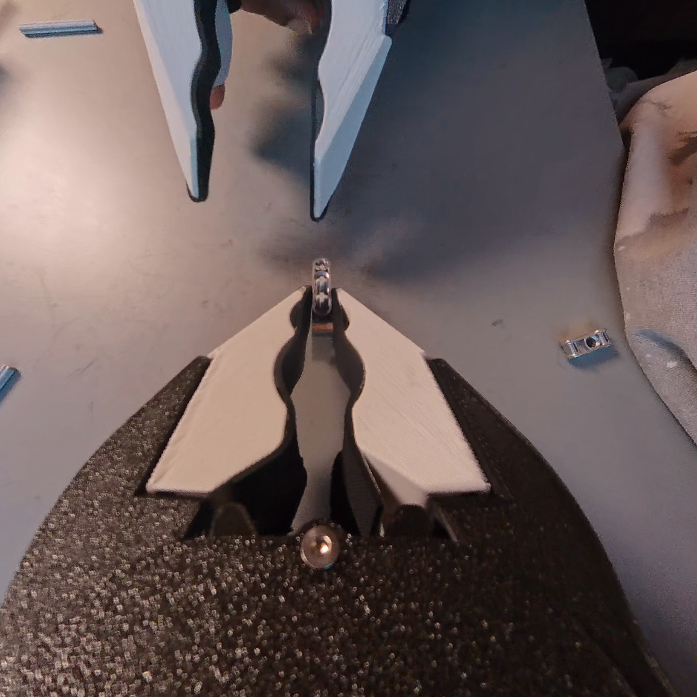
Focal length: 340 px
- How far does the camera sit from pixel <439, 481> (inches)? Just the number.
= 2.7
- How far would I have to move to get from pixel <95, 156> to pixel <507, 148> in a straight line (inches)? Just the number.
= 8.7
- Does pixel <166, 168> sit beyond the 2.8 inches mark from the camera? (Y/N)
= Y
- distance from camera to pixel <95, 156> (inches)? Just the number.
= 6.4
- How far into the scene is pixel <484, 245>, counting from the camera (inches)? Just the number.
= 7.1
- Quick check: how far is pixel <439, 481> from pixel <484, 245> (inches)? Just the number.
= 5.8
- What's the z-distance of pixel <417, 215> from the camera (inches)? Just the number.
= 7.0
